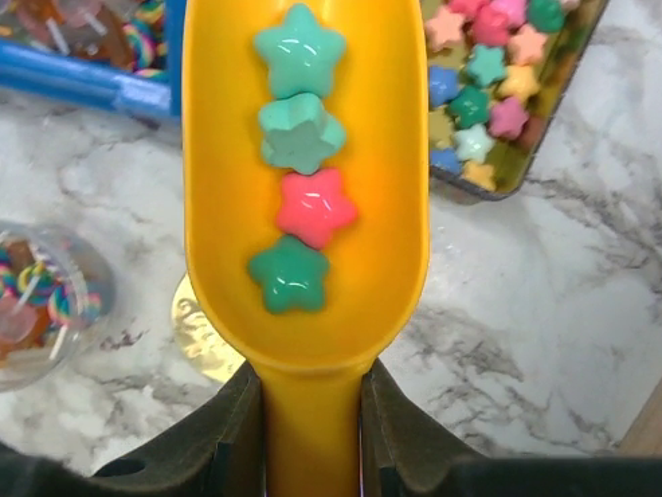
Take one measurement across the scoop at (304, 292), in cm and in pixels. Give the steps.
Actual span ≈ 5.4 cm
Opposite edges: (196, 293), (420, 291)
Apparent span = √((420 - 196)² + (293 - 291)²) = 224 px
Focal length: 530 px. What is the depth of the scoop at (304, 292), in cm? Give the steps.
Depth = focal length × actual span / apparent span = 530 × 5.4 / 224 = 12.8 cm
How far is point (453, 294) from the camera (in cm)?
33.1
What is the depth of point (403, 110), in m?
0.136
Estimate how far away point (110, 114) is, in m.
0.300
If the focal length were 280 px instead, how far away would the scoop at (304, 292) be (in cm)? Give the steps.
Depth = focal length × actual span / apparent span = 280 × 5.4 / 224 = 6.8 cm
